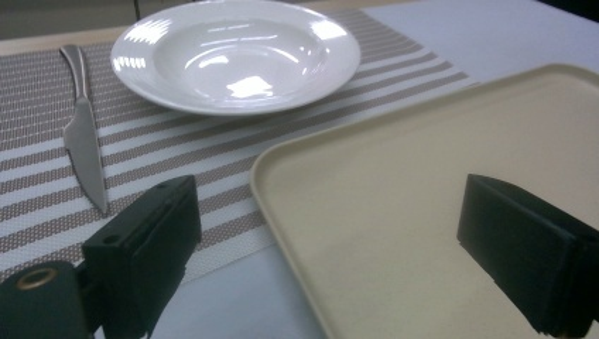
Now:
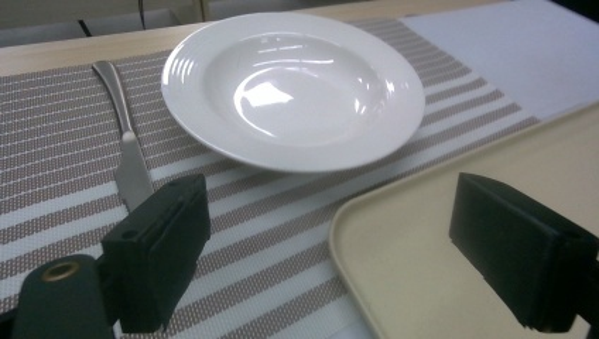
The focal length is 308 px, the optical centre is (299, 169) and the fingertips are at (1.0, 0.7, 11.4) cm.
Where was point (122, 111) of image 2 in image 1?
[80, 82]
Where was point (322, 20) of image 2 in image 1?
[269, 3]
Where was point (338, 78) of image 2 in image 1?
[282, 49]
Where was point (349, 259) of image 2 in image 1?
[272, 198]
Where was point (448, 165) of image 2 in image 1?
[384, 118]
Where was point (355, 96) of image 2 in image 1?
[297, 62]
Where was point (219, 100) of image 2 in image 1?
[168, 70]
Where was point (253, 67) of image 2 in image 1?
[204, 45]
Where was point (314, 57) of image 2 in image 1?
[259, 34]
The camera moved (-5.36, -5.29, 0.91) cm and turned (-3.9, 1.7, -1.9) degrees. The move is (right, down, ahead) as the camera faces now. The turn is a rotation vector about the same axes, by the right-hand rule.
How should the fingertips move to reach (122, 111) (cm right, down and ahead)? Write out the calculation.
In image 1: (80, 82)
Lens distortion: small
Corrected for the turn = (80, 82) rotated by (3.9, -1.7, 1.9) degrees = (64, 49)
Shift in y = 49 - 111 = -62 px
Pixels from centre = 49 - 169 = -120 px
Depth = (focal length * move down - pixels from centre * move ahead) / shift = (308 * (-5.29) - (-120) * 0.91) / (-62) = (-1629.32 - (-109.2)) / (-62) = -1520.12 / (-62) = 24.5 cm
Right of the camera ~ -14.3 cm
Down from the camera ~ -4.7 cm
Offset = (right, down, depth) - fingertips = (-14.3, -4.7, 24.5) - (1.0, 0.7, 11.4) = (-15.3, -5.4, 13.1) cm
If I closed now, would that point be between the fingertips? no
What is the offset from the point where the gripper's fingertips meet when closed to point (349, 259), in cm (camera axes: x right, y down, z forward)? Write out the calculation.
In image 1: (272, 198)
Lens distortion: small
Corrected for the turn = (272, 198) rotated by (3.9, -1.7, 1.9) degrees = (262, 176)
Shift in x = 262 - 349 = -87 px
Pixels from centre = 262 - 299 = -37 px
Depth = (focal length * move right - pixels from centre * move ahead) / shift = (308 * (-5.36) - (-37) * 0.91) / (-87) = (-1650.88 - (-33.67)) / (-87) = -1617.21 / (-87) = 18.6 cm
Right of the camera = (x - centre x) * depth / focal length = (349 - 299) * 18.6 / 308 = 3.0 cm
Down from the camera = (y - centre y) * depth / focal length = (259 - 169) * 18.6 / 308 = 5.4 cm
Offset = (right, down, depth) - fingertips = (3.0, 5.4, 18.6) - (1.0, 0.7, 11.4) = (2.0, 4.7, 7.2) cm
If I closed now, would that point be between the fingertips? no
